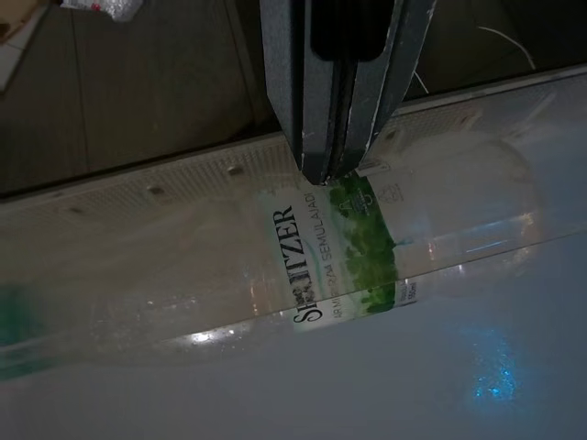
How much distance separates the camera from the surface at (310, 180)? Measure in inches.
3.6
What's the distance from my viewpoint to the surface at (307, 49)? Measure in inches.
2.6
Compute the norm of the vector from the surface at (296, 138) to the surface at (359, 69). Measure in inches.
0.9
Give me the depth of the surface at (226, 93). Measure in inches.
16.6
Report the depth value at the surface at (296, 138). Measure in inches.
3.3
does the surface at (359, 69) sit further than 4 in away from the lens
No.
